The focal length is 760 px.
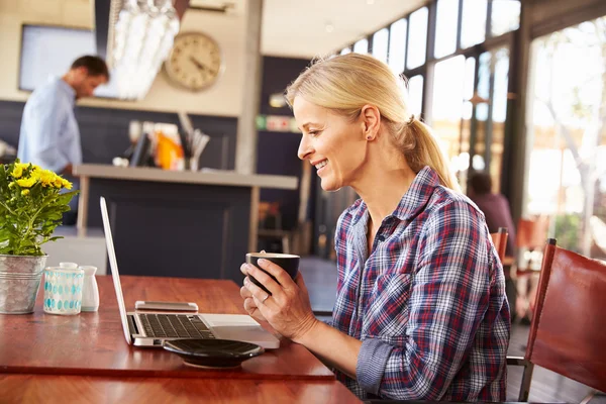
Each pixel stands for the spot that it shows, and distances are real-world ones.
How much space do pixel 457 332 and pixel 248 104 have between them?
6110 mm

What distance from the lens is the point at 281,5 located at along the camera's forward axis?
973 centimetres

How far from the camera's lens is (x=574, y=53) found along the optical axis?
6262 mm

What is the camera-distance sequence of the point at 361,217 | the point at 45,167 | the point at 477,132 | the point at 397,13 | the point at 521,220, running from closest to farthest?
1. the point at 361,217
2. the point at 45,167
3. the point at 521,220
4. the point at 477,132
5. the point at 397,13

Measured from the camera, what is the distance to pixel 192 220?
4.30m

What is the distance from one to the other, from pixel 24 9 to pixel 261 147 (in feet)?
20.6

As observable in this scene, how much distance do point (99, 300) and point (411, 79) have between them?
8.61 metres

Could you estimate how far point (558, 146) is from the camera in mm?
6512

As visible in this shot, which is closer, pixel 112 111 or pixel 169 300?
pixel 169 300

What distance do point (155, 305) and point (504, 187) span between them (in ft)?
19.4

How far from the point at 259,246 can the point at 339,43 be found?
3.45 m

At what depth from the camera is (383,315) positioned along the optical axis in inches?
55.1

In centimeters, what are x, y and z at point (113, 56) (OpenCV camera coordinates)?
(-168, -130, 677)

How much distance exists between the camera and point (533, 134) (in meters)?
6.85

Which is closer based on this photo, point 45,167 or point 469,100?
point 45,167

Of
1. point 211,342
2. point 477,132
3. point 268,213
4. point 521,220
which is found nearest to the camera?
point 211,342

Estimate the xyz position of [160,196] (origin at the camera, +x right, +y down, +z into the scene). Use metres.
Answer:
(-0.80, -0.03, 4.27)

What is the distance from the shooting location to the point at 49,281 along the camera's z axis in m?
1.46

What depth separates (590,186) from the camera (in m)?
5.97

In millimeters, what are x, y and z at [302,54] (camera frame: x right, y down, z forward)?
(-9, -2596, 13375)

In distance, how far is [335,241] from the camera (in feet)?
5.88

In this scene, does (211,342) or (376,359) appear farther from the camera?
(376,359)

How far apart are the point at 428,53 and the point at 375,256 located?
26.6 ft
